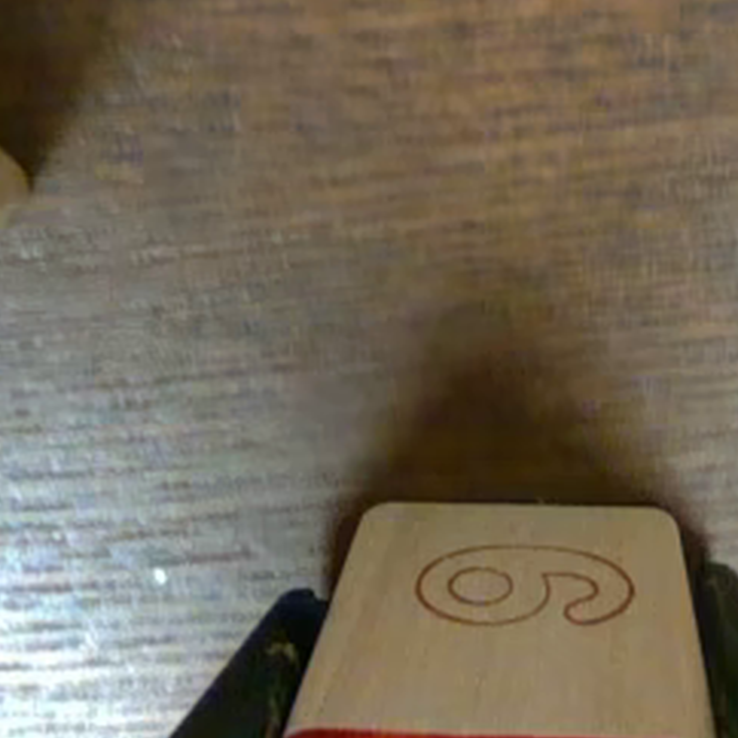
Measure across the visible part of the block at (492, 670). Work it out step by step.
True size ≈ 3.0 cm
Edge pixels: (309, 670), (702, 670)
Size in the image = 702 − 309 = 393 px
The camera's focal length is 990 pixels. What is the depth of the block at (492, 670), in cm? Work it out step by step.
Distance = focal length × true size / size in the image = 990 × 3.0 / 393 = 7.6 cm
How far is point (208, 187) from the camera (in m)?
0.087
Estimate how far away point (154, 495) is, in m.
0.097
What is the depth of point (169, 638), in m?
0.103
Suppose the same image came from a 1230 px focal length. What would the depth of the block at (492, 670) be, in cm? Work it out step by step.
Distance = focal length × true size / size in the image = 1230 × 3.0 / 393 = 9.4 cm
